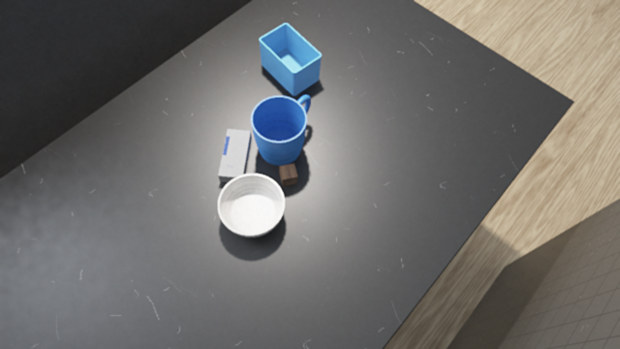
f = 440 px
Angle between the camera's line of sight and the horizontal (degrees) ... 63
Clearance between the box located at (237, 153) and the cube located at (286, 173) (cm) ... 5.9
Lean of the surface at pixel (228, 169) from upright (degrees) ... 90
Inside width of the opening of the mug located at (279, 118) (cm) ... 8.7
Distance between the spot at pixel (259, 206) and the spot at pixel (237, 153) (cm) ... 10.1
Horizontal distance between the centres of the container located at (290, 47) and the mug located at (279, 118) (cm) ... 17.7
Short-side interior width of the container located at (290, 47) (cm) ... 6.4
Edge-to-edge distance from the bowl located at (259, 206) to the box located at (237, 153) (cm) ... 0.7
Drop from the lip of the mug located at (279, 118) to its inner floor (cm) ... 9.2
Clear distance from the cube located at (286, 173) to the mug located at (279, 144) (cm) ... 0.9
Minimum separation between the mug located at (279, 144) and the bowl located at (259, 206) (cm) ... 3.9
